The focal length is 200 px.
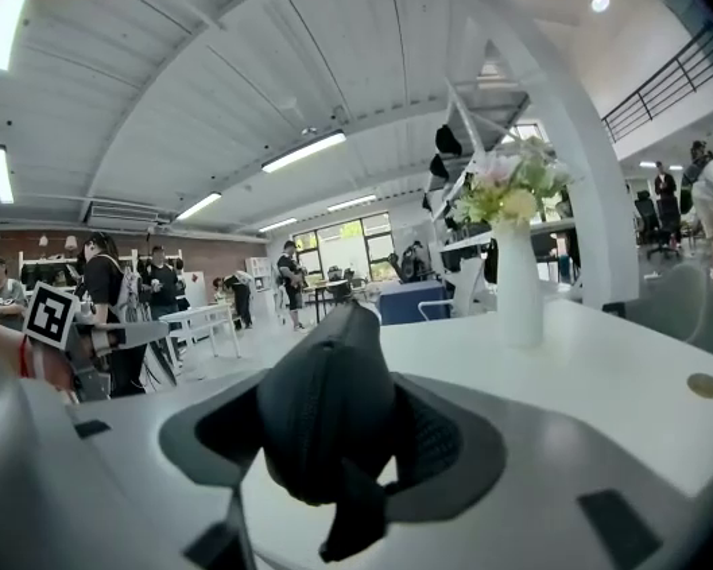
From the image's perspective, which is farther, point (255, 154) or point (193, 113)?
point (255, 154)

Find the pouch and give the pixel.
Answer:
(325, 414)

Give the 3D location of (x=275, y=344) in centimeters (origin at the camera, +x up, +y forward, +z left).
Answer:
(-98.5, 309.9, 130.1)

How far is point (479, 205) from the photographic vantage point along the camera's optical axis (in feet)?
1.175

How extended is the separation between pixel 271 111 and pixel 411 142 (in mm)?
2448

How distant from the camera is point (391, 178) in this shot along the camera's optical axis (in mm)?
4171

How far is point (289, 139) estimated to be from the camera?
2387 millimetres

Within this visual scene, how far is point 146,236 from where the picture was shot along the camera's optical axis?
286.0 centimetres

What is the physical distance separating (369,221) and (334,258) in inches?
52.61

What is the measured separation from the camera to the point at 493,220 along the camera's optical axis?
0.339 m

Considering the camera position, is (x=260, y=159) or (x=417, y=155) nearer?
(x=260, y=159)

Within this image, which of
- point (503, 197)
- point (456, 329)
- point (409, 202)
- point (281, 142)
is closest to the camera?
point (503, 197)

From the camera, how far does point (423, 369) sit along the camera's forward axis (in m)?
0.375

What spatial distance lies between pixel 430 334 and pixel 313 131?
2.411 meters

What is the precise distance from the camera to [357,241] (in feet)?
17.002

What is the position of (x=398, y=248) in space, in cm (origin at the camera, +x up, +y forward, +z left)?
(95.1, 529.4, -111.2)

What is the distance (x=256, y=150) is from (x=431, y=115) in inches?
99.29

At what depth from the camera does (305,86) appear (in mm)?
1559
